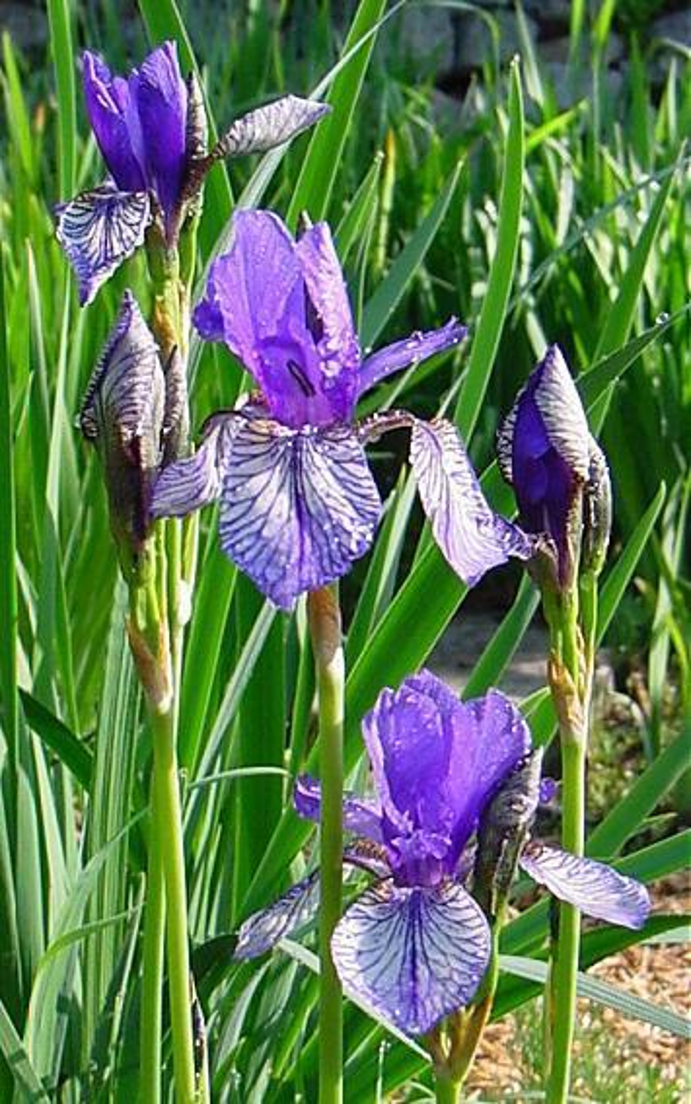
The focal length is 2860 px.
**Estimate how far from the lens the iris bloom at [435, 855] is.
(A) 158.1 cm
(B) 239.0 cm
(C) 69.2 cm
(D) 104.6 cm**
(C)

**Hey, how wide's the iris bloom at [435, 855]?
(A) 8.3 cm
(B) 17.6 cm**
(A)

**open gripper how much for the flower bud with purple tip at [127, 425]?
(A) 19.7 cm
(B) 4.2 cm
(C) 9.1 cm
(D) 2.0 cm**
(D)

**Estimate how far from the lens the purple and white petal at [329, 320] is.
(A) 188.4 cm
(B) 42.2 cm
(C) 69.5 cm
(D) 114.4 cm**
(C)

